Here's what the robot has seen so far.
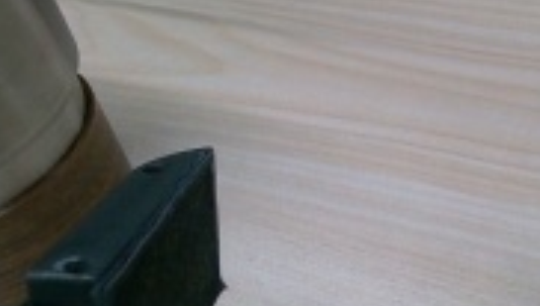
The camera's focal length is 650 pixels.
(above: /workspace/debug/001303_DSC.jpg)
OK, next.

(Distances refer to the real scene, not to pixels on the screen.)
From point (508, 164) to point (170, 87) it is twelve centimetres.
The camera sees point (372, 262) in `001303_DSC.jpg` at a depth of sixteen centimetres.
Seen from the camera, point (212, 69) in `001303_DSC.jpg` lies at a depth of twenty-three centimetres.
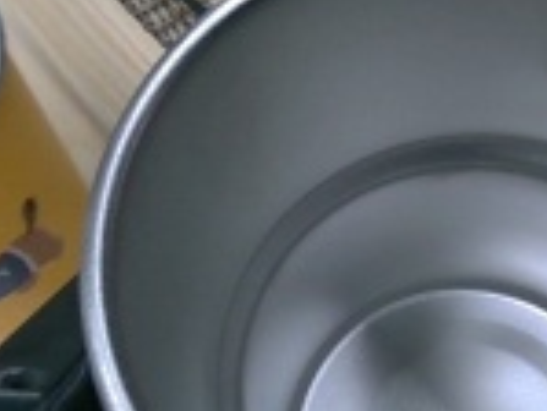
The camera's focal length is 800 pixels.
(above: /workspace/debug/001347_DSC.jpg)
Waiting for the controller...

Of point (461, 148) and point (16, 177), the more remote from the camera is point (16, 177).
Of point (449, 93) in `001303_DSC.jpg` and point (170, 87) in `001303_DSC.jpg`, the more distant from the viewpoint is point (170, 87) in `001303_DSC.jpg`.
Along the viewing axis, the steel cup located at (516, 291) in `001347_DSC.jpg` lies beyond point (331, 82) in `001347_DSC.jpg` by three centimetres.
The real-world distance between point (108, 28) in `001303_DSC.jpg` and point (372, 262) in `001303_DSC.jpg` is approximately sixteen centimetres.
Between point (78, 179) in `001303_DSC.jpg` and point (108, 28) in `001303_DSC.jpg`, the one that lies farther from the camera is point (108, 28) in `001303_DSC.jpg`.
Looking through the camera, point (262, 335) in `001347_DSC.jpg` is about ten centimetres away.
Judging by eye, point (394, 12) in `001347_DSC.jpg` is eight centimetres from the camera.
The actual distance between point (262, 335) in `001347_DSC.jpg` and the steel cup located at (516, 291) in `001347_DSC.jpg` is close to four centimetres.
